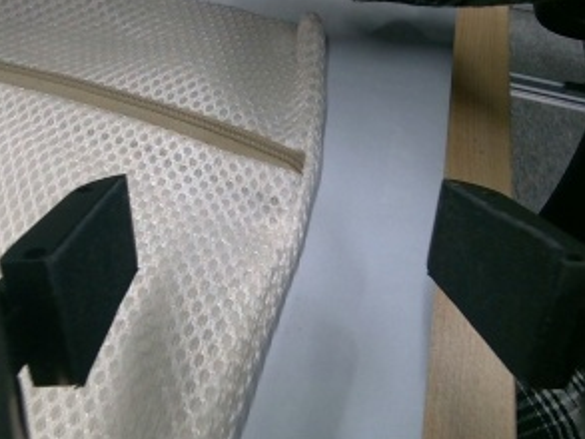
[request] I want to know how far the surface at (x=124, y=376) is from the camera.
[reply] Around 103 millimeters.
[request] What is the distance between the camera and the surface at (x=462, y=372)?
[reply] Around 140 millimeters.
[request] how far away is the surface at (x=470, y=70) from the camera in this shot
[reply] Around 208 millimeters.
